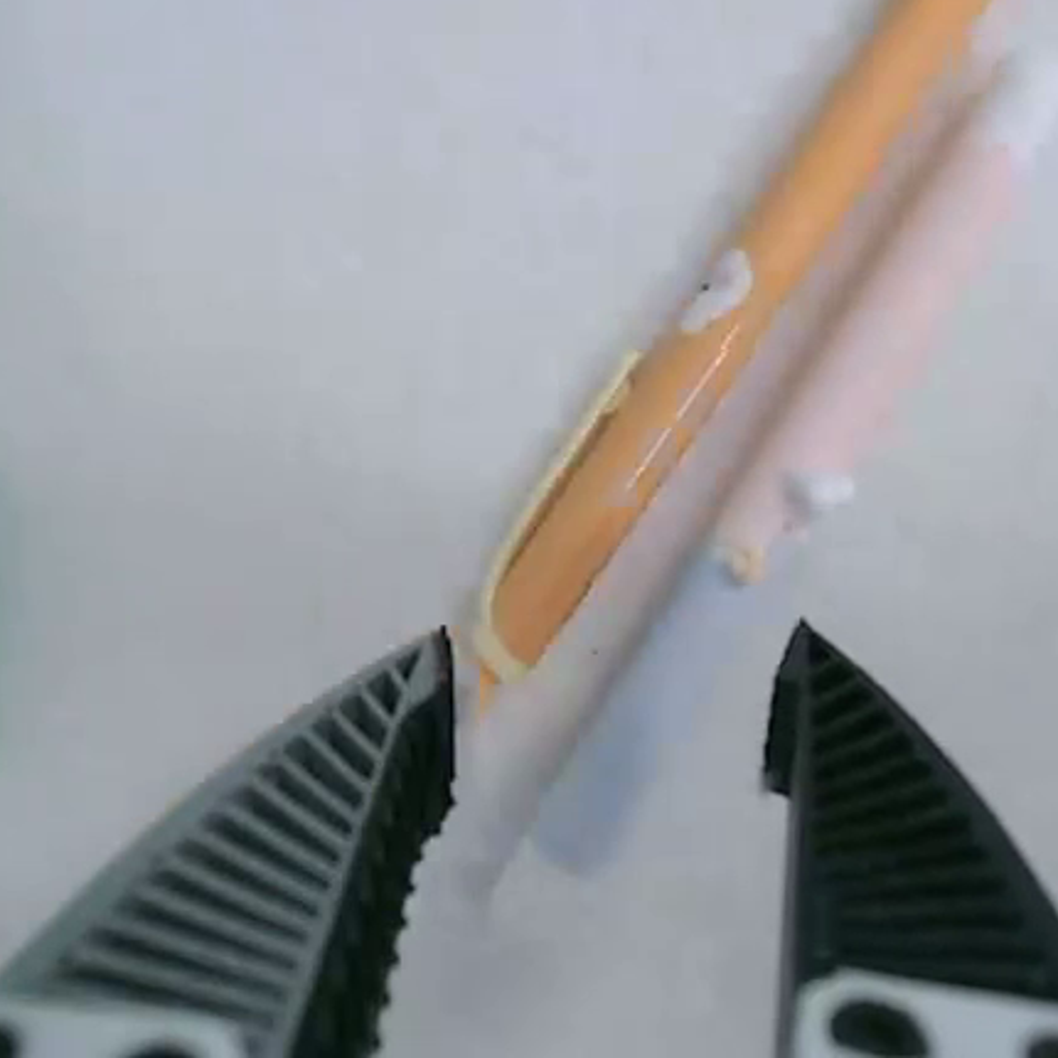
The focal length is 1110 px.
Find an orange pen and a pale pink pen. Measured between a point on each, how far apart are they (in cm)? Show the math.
Orange pen: pixel (653, 412), depth ≈ 16.0 cm
Pale pink pen: pixel (795, 478), depth ≈ 16.4 cm
Difference across the image ≈ 2.4 cm
Depth difference = 16.4 - 16.0 = 0.4 cm
Distance = √(difference across the image² + depth difference²) = √(2.4² + 0.4²) = 2.4 cm
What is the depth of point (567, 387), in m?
0.168
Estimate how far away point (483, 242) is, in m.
0.170
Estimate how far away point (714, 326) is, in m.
0.159
